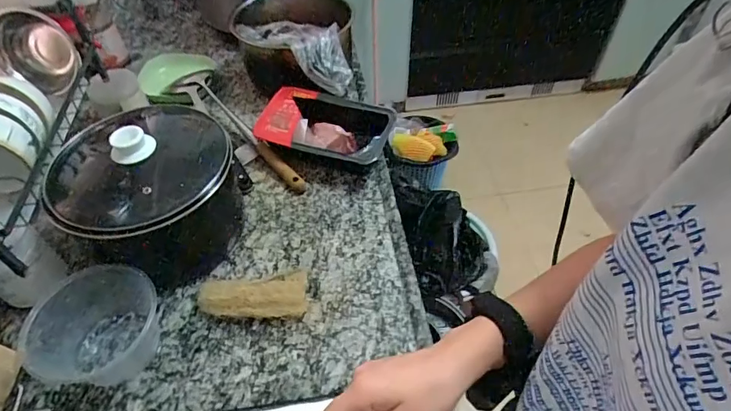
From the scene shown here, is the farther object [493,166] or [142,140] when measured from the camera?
[493,166]

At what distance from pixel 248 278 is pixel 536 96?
55.25 inches

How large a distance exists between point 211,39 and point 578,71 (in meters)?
1.352

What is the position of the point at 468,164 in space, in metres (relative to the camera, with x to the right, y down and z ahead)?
(0.335, -0.134, 1.443)

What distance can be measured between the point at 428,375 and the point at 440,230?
89.9cm

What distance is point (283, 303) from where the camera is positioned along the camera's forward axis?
564 mm

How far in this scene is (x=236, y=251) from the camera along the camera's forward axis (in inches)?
25.31

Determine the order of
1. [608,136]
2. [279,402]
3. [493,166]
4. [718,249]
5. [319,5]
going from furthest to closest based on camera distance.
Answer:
1. [493,166]
2. [319,5]
3. [279,402]
4. [608,136]
5. [718,249]

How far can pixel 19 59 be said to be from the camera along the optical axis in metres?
0.677

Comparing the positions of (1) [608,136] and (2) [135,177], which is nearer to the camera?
(1) [608,136]

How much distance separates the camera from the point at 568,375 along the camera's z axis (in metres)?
0.323

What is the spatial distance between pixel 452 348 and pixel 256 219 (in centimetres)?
40.3

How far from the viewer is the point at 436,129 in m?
1.356

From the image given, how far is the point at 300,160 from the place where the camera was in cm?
70.5

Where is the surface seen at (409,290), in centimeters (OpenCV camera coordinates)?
(5.9, 11.3, 59.2)

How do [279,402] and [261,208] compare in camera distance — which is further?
[261,208]

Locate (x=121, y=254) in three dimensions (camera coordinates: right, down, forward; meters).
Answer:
(-0.322, 0.064, 0.587)

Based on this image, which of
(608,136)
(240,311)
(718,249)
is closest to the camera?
(718,249)

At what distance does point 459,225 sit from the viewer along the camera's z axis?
1.261m

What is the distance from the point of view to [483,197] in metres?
1.471

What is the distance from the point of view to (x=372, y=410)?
34.7cm

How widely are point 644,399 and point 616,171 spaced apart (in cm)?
16.6

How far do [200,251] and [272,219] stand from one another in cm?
11.2
